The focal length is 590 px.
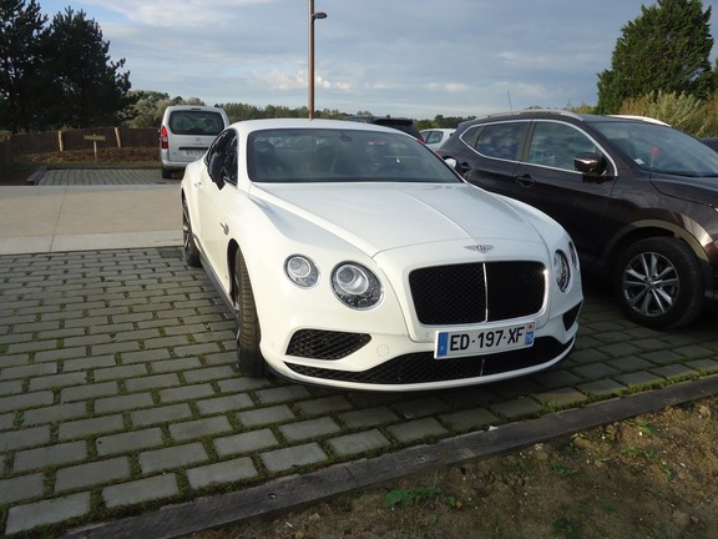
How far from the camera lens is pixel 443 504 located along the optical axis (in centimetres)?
251

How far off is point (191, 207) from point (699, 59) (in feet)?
128

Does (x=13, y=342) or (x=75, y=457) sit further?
(x=13, y=342)

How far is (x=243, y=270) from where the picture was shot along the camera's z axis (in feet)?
11.5

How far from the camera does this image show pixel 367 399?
342 cm

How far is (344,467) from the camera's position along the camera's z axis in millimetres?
2720

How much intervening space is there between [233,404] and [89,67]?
42054 mm

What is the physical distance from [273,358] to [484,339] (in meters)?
1.10

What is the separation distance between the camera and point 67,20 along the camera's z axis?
38.7 m

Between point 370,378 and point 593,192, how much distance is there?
3.19 m

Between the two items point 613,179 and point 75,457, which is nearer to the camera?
point 75,457

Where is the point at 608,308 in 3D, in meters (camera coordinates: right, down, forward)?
(2.21, 0.35, 5.22)

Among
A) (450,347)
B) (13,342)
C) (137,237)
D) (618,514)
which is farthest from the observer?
(137,237)

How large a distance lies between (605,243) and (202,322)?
341cm

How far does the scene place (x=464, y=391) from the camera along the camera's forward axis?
357 cm

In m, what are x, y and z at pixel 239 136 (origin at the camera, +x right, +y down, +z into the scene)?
(-0.95, -1.06, 4.74)

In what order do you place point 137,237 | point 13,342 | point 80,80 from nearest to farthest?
point 13,342 → point 137,237 → point 80,80

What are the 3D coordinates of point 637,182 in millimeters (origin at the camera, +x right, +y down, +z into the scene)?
(2292, -713, 4845)

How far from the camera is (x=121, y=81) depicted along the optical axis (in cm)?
4084

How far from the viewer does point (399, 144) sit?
492cm

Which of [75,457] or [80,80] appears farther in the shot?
[80,80]

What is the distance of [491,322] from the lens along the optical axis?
3.04m

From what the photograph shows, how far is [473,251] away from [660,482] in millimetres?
1389
